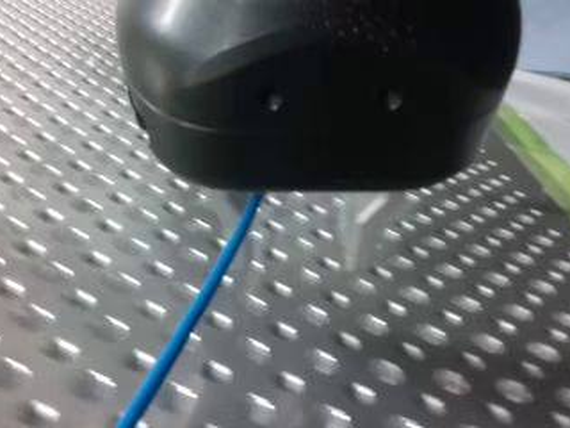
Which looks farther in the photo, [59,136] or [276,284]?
[59,136]

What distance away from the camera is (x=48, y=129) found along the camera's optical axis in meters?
0.241

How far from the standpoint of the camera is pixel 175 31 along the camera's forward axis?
78 millimetres

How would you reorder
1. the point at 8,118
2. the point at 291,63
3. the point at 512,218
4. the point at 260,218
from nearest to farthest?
the point at 291,63 < the point at 260,218 < the point at 8,118 < the point at 512,218

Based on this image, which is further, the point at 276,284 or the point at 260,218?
the point at 260,218

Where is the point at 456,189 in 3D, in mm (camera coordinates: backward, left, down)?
(-289, -90, -12)

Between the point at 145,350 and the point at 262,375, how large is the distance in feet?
0.106

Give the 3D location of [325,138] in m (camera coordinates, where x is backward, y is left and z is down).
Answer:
(-0.084, -0.006, -0.012)

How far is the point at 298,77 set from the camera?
0.253 feet

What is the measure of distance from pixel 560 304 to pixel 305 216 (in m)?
0.104

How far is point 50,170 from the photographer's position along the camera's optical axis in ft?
0.693

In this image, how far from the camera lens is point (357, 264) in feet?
0.670

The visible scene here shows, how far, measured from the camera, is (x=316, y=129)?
83 millimetres

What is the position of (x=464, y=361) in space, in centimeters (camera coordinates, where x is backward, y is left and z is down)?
(-17.1, -5.6, 4.6)

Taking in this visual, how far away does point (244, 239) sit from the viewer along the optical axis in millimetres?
199

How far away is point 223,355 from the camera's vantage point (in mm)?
148

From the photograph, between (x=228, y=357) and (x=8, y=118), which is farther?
(x=8, y=118)

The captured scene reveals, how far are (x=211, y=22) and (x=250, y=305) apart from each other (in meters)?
0.108

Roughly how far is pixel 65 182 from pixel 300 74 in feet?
0.509

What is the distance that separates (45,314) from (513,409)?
0.442 ft

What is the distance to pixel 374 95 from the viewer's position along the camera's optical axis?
0.262 ft

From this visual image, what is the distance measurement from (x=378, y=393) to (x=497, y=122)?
0.333m

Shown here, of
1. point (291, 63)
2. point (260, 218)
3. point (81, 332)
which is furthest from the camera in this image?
point (260, 218)
